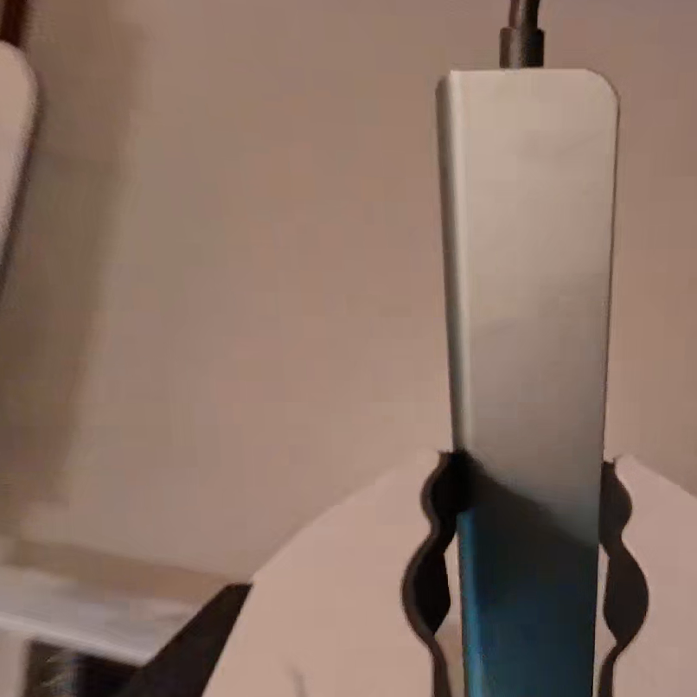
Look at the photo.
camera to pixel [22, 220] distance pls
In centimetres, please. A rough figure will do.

47 centimetres.

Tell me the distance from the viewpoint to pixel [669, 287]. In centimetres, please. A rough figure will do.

31 centimetres.

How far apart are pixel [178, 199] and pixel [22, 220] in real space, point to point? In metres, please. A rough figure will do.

0.10 metres.

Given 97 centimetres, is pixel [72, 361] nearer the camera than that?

Yes.

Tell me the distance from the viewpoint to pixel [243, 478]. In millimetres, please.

391 millimetres.

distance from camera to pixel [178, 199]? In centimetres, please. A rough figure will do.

43 centimetres.

